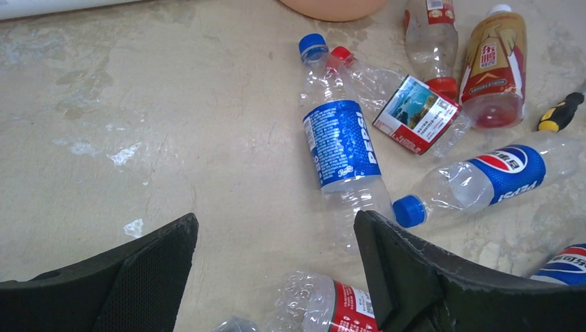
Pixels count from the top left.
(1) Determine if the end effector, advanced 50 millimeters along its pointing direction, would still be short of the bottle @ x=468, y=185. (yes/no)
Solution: yes
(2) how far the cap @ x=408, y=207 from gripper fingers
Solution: 182 millimeters
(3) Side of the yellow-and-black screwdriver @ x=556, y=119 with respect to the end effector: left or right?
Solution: right
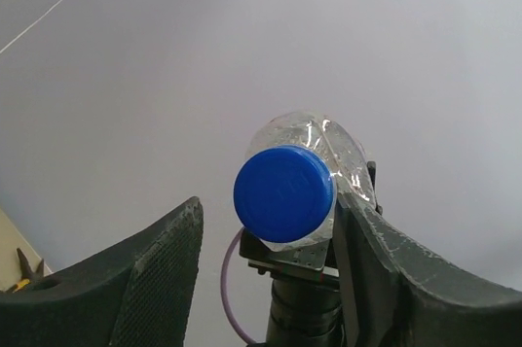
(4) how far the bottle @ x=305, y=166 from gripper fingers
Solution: 30 millimeters
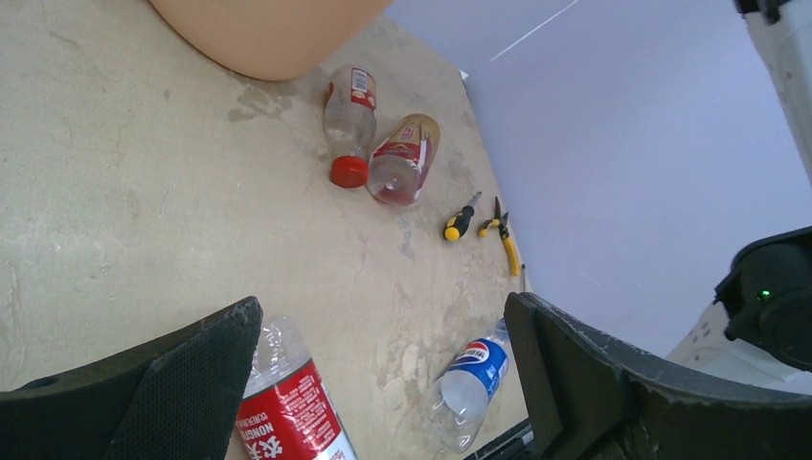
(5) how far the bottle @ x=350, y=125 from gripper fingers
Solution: 350 millimeters
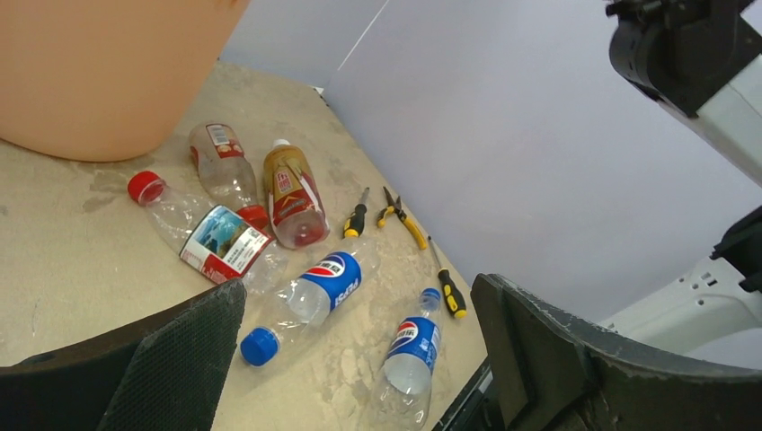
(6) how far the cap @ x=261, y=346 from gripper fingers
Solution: 231 millimeters
